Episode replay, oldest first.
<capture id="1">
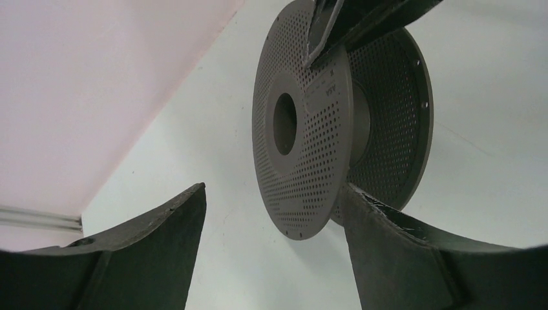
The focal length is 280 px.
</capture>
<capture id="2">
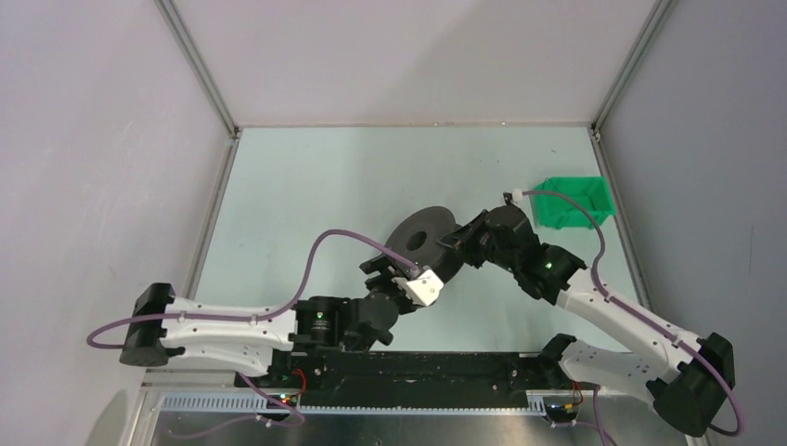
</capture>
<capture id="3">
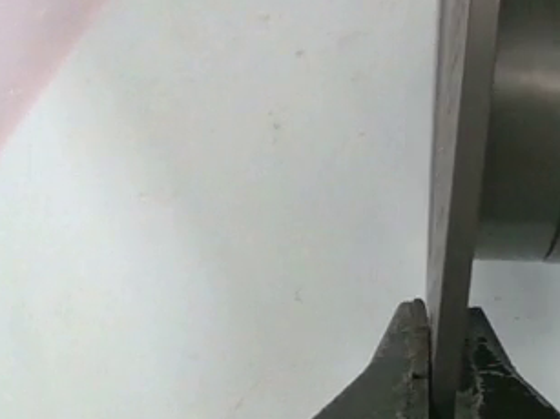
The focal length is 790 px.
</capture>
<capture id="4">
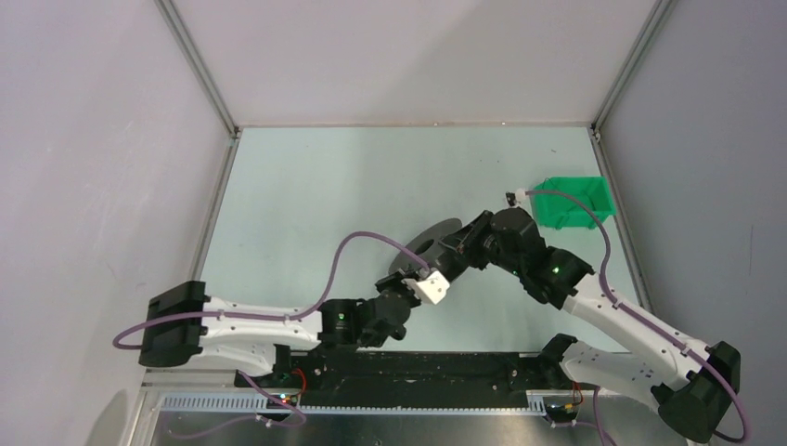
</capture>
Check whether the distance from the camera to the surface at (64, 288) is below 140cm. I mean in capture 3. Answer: yes
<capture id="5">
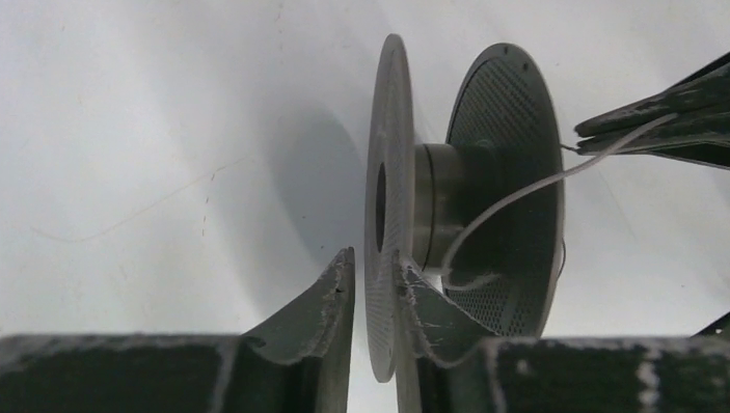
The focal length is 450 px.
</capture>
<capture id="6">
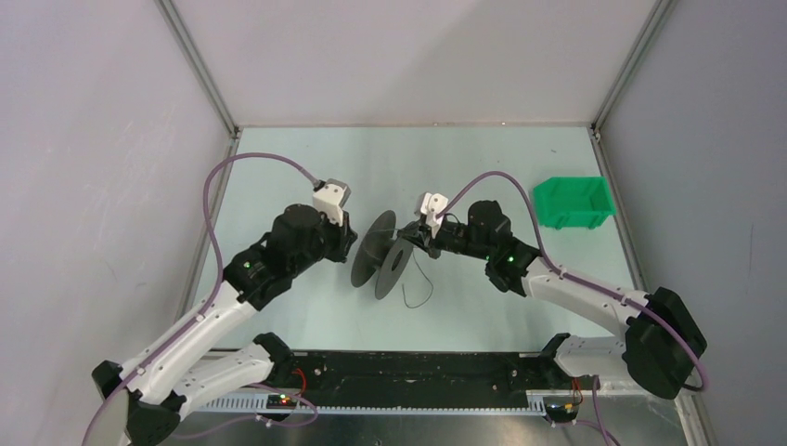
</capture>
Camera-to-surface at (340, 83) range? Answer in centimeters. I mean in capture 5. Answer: about 39.4cm
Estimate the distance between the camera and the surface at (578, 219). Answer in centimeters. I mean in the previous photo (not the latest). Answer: about 38.9cm
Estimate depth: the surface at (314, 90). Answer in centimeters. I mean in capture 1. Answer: about 19.1cm
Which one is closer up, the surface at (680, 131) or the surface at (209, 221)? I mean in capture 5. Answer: the surface at (680, 131)
